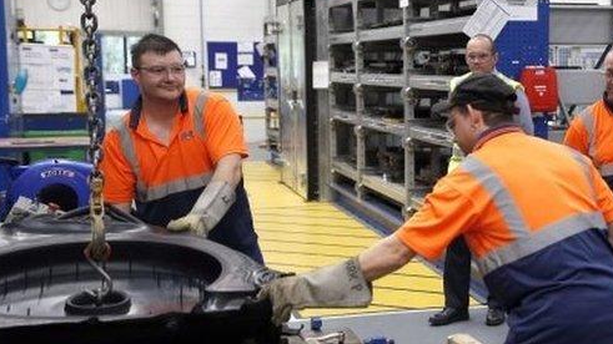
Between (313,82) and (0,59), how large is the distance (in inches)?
149

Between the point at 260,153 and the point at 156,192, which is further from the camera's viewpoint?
the point at 260,153

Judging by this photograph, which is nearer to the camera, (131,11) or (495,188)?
(495,188)

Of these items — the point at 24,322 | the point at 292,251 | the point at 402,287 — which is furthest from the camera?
the point at 292,251

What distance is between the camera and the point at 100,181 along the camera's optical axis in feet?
7.11

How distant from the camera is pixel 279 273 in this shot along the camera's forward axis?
203 centimetres

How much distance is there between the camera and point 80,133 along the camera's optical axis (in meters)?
7.29

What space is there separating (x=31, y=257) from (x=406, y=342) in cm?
300

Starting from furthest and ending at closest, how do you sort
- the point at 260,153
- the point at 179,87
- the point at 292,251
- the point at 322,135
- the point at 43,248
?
the point at 260,153
the point at 322,135
the point at 292,251
the point at 179,87
the point at 43,248

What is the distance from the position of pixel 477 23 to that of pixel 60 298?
12.4 feet

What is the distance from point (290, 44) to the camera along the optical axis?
386 inches

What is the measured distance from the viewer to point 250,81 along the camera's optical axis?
54.1 feet

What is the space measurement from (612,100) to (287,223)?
506cm

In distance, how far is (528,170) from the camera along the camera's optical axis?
2.22 metres

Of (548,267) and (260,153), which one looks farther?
(260,153)

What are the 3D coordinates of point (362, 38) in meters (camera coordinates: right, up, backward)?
(0.55, 1.30, -7.94)

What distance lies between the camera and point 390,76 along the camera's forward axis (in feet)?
24.0

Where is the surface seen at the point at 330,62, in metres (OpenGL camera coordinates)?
(0.26, 1.21, -9.05)

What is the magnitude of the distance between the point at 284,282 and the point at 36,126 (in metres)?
6.26

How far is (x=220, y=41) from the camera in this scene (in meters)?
16.5

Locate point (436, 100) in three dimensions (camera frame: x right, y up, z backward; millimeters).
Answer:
(1172, 648, -7377)

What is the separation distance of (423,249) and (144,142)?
1446mm

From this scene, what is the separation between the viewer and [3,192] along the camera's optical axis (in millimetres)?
5738
